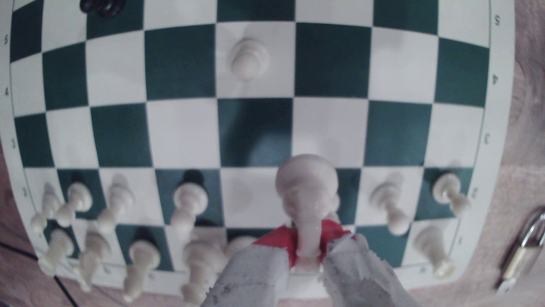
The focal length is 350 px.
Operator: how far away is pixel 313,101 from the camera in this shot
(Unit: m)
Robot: Approx. 0.168 m.
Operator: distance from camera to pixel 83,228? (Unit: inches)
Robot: Approx. 7.6 in.
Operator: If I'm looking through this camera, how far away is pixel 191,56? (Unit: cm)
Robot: Approx. 15.6 cm.
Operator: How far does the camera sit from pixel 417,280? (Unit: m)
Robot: Approx. 0.221 m.
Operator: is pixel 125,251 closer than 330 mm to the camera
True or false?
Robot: True.
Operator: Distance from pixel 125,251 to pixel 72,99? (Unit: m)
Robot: Approx. 0.104 m.
